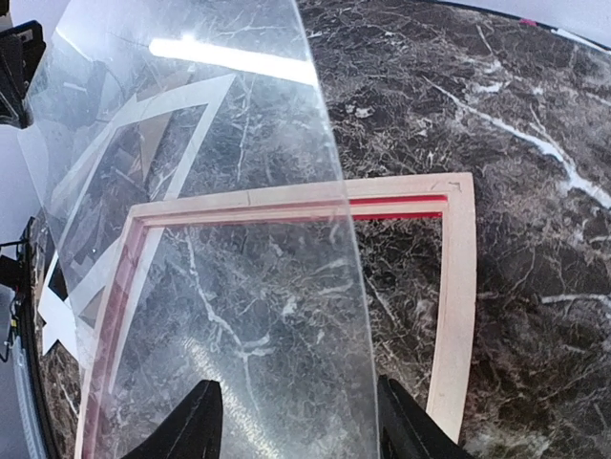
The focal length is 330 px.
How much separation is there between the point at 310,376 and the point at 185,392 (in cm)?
11.1

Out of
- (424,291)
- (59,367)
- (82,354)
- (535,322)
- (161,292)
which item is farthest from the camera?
(59,367)

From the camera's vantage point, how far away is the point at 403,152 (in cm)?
22.2

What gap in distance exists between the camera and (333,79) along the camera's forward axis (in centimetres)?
28.8

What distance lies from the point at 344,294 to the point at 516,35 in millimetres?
268

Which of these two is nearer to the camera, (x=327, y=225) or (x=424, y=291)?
(x=424, y=291)

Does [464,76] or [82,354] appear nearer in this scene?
[464,76]

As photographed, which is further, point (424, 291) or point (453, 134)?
point (453, 134)

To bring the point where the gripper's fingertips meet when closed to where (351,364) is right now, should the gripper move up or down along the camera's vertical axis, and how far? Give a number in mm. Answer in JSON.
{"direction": "down", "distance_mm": 28}

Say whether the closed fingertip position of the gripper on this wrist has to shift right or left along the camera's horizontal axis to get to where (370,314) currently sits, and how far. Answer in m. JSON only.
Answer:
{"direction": "right", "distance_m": 0.044}

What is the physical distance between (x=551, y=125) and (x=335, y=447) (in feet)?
0.827

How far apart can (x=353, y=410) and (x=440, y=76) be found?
0.253m

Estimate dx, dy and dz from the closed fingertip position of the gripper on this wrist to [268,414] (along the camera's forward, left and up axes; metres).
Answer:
(0.097, 0.019, -0.069)

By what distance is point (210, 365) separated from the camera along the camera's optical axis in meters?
0.227

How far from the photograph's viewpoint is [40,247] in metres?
0.538

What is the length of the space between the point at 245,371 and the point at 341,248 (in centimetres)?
10.8

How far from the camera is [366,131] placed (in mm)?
245

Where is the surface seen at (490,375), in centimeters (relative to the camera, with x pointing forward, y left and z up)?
(14.2, -10.3, -7.7)

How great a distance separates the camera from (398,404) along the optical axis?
0.248 feet

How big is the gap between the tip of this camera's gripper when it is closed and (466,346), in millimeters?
94

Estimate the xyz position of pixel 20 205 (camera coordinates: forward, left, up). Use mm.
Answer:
(649, 729, 66)

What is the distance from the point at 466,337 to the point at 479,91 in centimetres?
18.2

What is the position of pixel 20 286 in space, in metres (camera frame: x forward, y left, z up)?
(0.512, 0.582, -0.118)

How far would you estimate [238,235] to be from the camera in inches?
9.92

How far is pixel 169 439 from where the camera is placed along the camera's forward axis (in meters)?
0.060

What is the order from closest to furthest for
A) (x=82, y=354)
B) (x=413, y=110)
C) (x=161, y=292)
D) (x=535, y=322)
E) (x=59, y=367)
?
(x=535, y=322) → (x=413, y=110) → (x=161, y=292) → (x=82, y=354) → (x=59, y=367)

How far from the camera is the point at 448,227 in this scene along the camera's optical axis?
168 mm
